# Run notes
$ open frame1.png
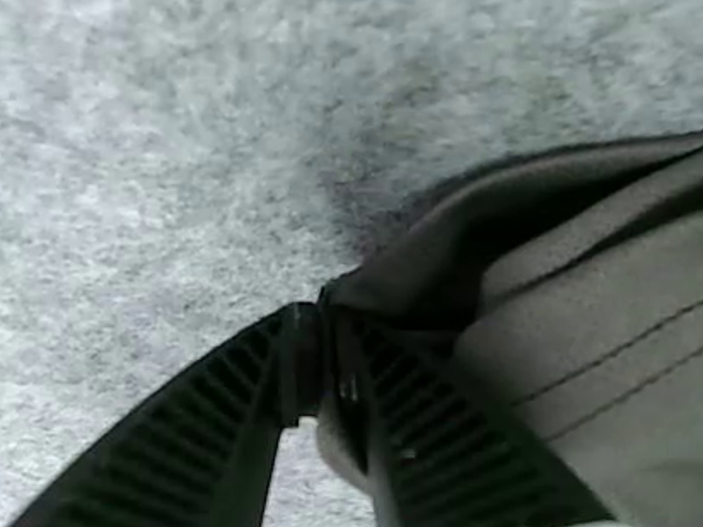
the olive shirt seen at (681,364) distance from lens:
13.3 centimetres
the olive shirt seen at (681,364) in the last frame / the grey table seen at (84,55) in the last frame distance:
10.6 centimetres
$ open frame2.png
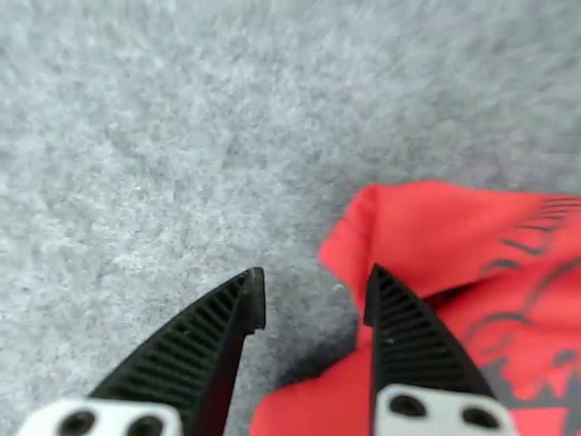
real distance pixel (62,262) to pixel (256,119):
8.8 centimetres
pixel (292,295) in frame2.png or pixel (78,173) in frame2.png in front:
pixel (78,173) in frame2.png
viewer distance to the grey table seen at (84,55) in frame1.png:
10.2 centimetres
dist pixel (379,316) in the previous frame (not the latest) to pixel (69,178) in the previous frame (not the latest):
5.4 centimetres
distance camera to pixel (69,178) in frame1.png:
12.0 centimetres
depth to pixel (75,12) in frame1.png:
9.7 centimetres
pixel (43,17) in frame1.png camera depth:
9.8 centimetres
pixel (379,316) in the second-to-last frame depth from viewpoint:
13.1 centimetres
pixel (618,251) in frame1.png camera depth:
12.0 centimetres
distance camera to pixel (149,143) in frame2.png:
13.8 centimetres
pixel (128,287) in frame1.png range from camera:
14.2 centimetres
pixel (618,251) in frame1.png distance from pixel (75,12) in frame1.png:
8.5 centimetres
